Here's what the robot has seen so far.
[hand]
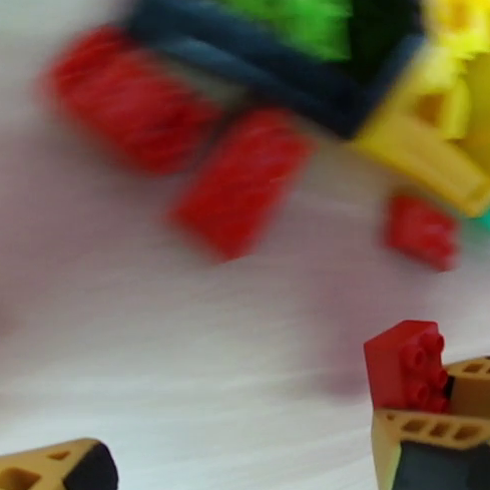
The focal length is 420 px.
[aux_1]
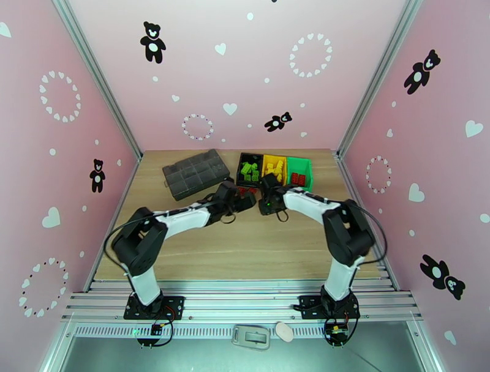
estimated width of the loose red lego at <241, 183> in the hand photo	3.2 cm.
